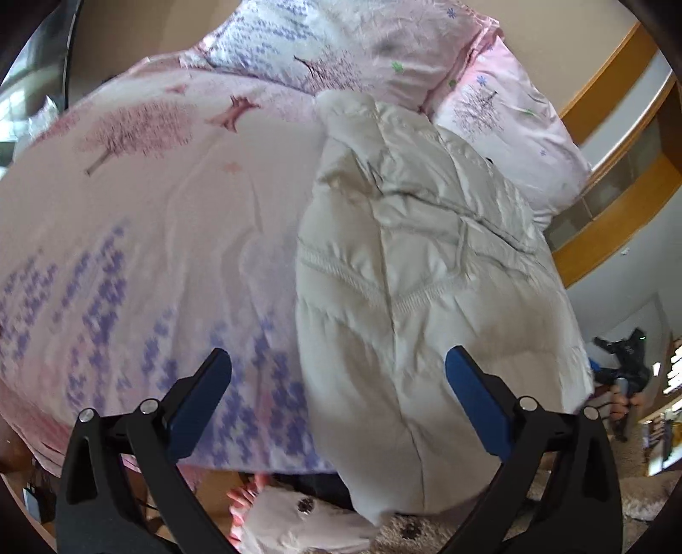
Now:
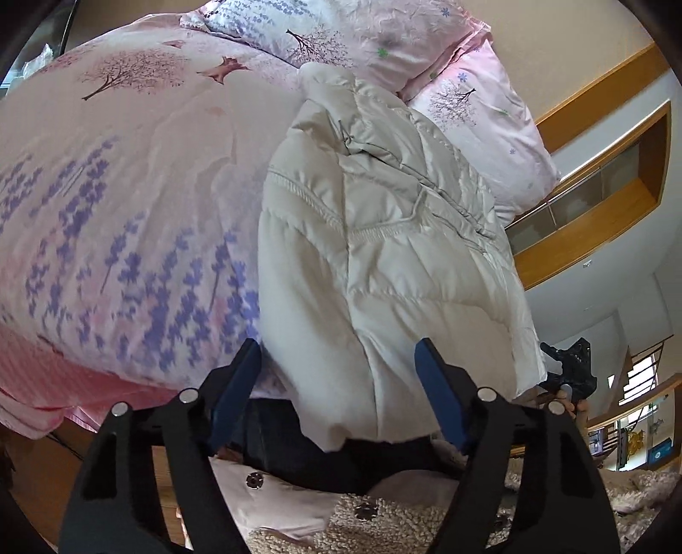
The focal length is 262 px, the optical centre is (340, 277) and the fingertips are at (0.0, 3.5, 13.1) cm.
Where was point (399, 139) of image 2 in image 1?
[432, 170]
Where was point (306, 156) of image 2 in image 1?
[337, 220]
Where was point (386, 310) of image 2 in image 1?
[434, 390]
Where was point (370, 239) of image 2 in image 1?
[415, 307]
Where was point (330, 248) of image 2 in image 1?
[375, 332]
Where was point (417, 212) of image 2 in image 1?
[462, 261]
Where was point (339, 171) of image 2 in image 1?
[374, 228]
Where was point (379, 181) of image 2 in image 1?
[419, 231]
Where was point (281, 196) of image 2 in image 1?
[316, 280]
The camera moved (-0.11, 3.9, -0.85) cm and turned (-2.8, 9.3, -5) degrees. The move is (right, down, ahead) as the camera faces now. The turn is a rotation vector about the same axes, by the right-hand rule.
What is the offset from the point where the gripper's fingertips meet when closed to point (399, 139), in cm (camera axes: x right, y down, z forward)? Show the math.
Same point in image 1: (432, 170)
Lens distortion: too large to triangulate
Depth ~ 25.6 cm
Right of the camera ~ 6.6 cm
Down from the camera ~ -15.3 cm
From the fingertips = (right, down, depth) - fingertips = (6.6, -15.3, 25.6) - (0.0, 3.5, 13.1) = (6.6, -18.8, 12.5) cm
Between the fingers? no
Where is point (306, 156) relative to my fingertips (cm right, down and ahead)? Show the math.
Same point in image 1: (337, 220)
Lens distortion: too large to triangulate
Depth ~ 16.1 cm
Right of the camera ~ -2.3 cm
Down from the camera ~ -8.2 cm
From the fingertips = (right, down, depth) - fingertips = (-2.3, -8.2, 16.1) - (0.0, 3.5, 13.1) = (-2.3, -11.7, 3.0) cm
Between the fingers? no
